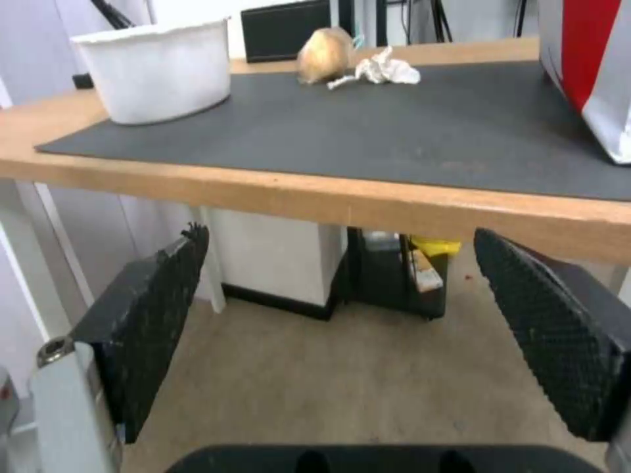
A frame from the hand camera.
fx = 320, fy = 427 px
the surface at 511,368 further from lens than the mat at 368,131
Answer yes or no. yes
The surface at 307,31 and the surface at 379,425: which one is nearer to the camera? the surface at 307,31
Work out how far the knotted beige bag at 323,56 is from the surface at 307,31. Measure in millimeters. 303 mm
